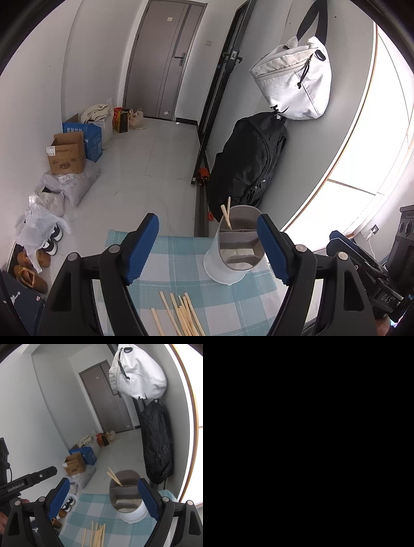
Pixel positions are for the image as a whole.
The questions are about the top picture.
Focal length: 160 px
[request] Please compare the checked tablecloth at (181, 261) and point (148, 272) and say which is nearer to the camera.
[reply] Point (148, 272).
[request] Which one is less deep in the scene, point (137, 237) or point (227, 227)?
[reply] Point (137, 237).
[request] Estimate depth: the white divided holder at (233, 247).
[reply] 33.1 cm.
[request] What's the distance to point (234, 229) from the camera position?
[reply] 34.0 cm.
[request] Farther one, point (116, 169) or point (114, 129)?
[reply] Point (114, 129).
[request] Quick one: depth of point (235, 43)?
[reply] 65.9 cm.
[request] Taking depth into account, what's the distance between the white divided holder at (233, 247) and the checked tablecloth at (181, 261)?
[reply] 13.7 cm.
